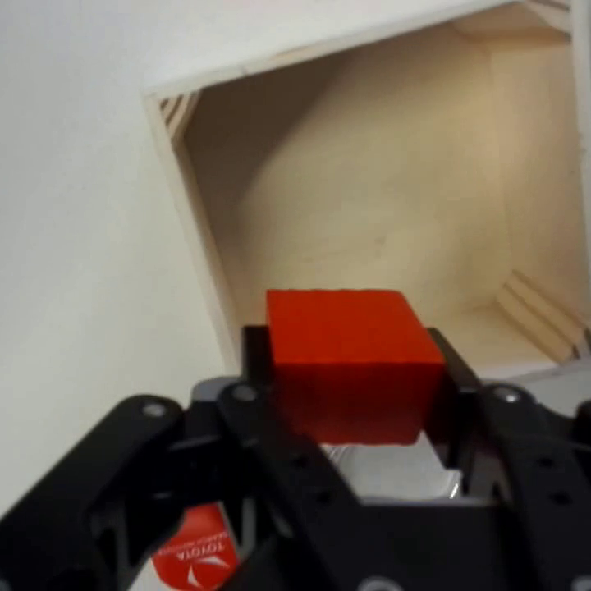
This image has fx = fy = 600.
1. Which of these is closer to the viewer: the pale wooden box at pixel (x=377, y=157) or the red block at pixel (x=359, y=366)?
It's the red block.
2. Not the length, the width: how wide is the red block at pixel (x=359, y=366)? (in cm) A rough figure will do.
Probably around 4 cm.
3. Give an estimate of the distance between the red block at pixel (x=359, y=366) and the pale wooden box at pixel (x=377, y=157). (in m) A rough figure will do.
My estimate is 0.13 m.
